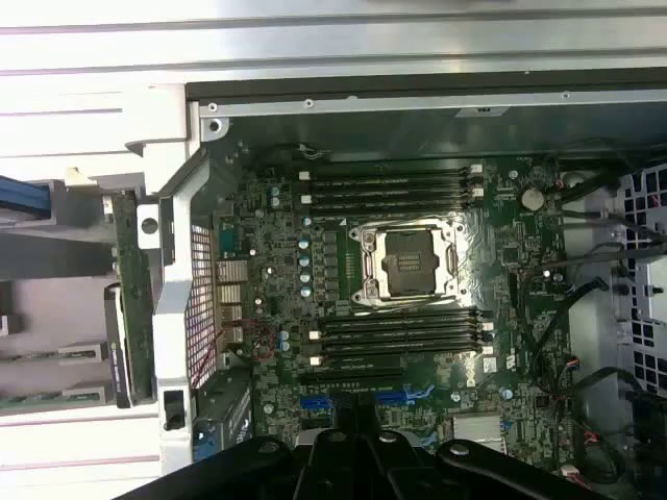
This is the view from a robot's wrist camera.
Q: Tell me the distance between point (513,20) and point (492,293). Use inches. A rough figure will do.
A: 10 inches.
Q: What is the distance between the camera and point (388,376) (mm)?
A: 360 millimeters.
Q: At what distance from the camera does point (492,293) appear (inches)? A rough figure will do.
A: 14 inches.
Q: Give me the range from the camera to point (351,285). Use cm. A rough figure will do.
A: 36 centimeters.
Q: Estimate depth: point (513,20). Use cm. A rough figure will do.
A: 39 centimeters.
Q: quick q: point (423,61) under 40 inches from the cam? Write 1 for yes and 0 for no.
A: 1
